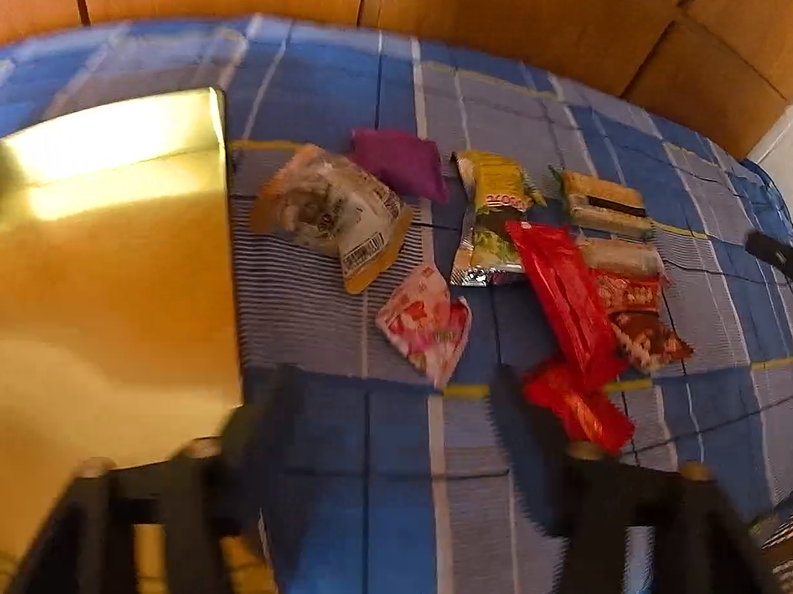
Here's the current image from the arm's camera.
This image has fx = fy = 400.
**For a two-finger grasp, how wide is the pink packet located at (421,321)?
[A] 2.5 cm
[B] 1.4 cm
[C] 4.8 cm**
[C] 4.8 cm

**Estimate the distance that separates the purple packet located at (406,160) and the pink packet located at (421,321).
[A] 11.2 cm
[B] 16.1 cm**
[A] 11.2 cm

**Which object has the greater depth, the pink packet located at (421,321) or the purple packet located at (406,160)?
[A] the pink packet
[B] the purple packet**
[B] the purple packet

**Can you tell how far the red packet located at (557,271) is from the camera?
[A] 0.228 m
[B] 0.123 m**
[A] 0.228 m

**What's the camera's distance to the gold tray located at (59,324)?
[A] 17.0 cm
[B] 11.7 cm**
[A] 17.0 cm

